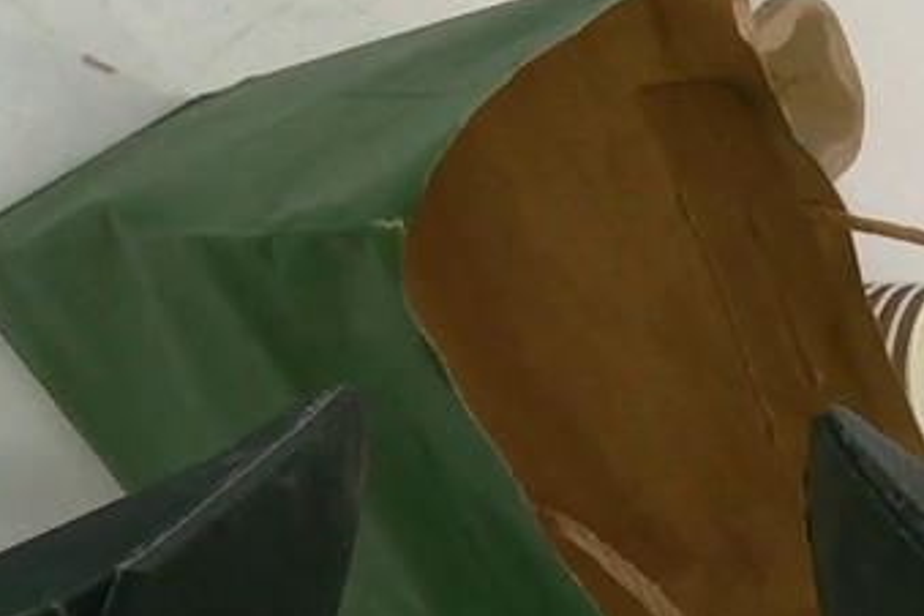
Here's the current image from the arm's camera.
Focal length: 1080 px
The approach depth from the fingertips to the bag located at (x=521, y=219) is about fourteen centimetres.
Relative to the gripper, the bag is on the left.
